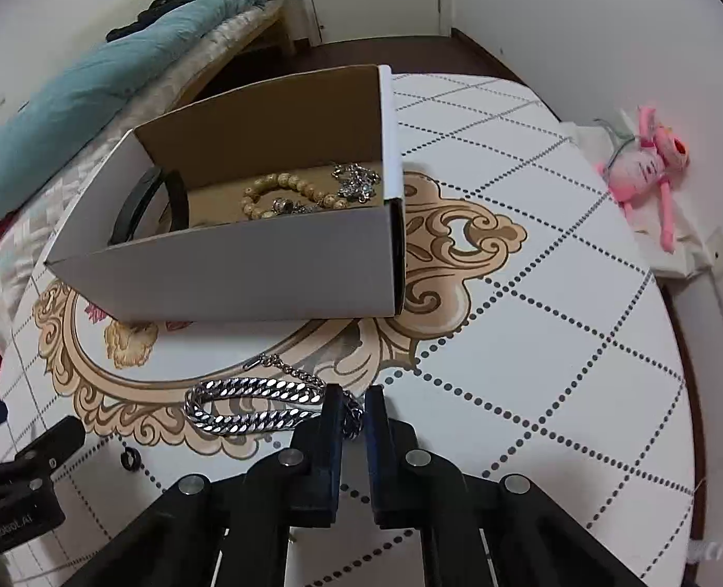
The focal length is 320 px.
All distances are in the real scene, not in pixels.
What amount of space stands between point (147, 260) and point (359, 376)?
10.1 cm

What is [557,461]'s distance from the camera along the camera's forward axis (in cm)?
10.3

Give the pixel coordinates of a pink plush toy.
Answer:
(653, 167)

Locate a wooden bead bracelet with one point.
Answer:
(283, 194)

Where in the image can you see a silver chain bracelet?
[252,407]

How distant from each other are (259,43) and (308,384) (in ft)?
7.626

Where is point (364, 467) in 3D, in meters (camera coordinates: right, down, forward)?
(0.002, 0.069, 0.114)

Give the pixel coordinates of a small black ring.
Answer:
(133, 460)

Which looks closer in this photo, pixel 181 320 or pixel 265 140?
pixel 181 320

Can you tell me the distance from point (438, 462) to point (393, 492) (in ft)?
0.049

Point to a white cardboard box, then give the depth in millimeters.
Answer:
(231,277), 118 millimeters

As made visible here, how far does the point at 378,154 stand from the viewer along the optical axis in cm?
19.7

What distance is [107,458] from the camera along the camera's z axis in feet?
0.393

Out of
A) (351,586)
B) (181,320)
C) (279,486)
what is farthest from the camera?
(181,320)

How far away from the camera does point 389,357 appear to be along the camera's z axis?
0.448ft

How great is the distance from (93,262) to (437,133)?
0.766 feet

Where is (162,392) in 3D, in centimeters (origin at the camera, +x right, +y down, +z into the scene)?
(-10.3, 5.0, 13.8)

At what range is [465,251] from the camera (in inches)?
6.30

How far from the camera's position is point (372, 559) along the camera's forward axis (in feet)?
0.307

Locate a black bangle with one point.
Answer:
(147, 209)

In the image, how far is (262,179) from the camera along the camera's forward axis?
195 mm

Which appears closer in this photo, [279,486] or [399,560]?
[279,486]

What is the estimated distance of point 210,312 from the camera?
0.476 feet
